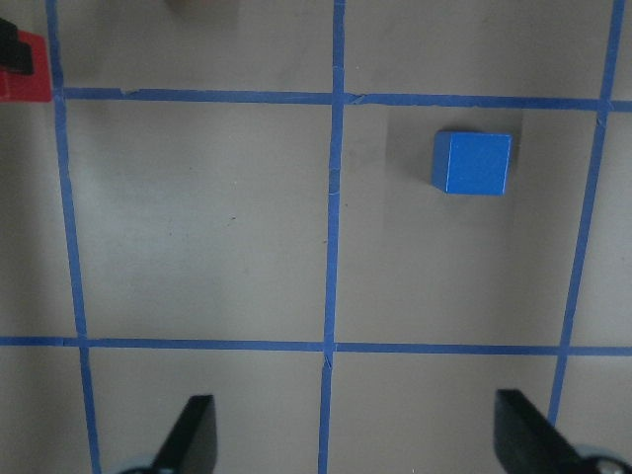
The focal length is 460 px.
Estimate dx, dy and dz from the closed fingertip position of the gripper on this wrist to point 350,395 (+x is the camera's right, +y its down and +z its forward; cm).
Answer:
(2.1, 10.7, 31.7)

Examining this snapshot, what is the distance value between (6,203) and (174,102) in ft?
0.615

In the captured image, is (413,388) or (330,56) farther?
(413,388)

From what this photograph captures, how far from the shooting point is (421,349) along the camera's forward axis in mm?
465

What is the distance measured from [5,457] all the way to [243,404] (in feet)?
0.883

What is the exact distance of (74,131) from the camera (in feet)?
1.353

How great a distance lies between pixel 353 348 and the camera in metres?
0.464

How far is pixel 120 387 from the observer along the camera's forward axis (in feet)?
1.552

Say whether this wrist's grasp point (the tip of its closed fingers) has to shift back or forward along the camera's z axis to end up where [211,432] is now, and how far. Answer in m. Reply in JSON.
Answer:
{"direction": "back", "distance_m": 0.019}

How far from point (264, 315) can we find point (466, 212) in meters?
0.219

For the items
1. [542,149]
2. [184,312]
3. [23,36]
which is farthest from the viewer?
[184,312]

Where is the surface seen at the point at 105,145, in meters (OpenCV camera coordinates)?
(-0.193, -0.083, 0.416)

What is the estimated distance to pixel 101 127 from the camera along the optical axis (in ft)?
1.352

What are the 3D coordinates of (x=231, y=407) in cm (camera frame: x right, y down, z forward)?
(-9.0, 17.8, 47.9)

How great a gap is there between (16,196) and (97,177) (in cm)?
8.0

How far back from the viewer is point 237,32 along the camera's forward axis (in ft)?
1.292

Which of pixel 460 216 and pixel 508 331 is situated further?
pixel 508 331

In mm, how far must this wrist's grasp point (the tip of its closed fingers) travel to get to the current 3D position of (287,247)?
286

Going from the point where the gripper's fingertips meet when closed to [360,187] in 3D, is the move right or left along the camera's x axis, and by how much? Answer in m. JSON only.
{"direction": "right", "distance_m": 0.028}

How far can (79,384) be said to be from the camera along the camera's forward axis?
18.58 inches

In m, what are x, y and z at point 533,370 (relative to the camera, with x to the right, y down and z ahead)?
(0.222, 0.138, 0.471)

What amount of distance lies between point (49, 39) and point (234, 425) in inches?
15.97

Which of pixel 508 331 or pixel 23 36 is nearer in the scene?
pixel 23 36

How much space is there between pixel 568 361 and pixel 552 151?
0.710 feet

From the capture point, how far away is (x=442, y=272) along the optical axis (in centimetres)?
44.6

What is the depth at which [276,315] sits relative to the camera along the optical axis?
0.455m

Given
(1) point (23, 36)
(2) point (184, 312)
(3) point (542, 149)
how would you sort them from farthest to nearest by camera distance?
(2) point (184, 312) → (3) point (542, 149) → (1) point (23, 36)
